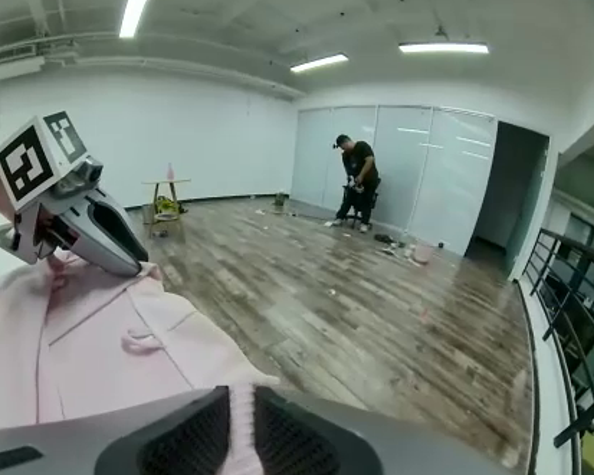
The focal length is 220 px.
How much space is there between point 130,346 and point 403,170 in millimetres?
4867

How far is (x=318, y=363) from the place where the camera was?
1029 mm

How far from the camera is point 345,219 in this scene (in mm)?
4255

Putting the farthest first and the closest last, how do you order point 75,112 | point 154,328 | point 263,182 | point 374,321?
1. point 263,182
2. point 75,112
3. point 374,321
4. point 154,328

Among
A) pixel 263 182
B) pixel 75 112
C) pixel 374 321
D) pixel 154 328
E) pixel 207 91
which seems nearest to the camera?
pixel 154 328

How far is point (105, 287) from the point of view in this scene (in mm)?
159

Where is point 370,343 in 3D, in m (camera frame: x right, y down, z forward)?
(0.478, 0.626, 1.245)

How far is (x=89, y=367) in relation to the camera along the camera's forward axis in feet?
0.26

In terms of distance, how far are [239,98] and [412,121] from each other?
11.594 ft

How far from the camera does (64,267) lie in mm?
171

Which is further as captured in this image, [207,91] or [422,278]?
[207,91]

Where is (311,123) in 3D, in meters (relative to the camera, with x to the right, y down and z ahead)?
(0.436, -2.835, 5.368)

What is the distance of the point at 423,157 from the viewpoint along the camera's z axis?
3.97 metres

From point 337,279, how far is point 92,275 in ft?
6.38

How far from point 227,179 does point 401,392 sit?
4.88 meters

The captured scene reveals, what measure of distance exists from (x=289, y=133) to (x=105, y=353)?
6283 mm

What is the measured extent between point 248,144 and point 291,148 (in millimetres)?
1327

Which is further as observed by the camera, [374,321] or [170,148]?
[170,148]

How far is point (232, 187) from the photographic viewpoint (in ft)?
16.14

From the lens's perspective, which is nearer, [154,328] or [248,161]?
[154,328]

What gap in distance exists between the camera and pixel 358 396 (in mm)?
868

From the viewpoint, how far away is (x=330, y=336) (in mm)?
1249

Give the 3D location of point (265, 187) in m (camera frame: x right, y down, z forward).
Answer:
(-0.774, -1.282, 5.570)
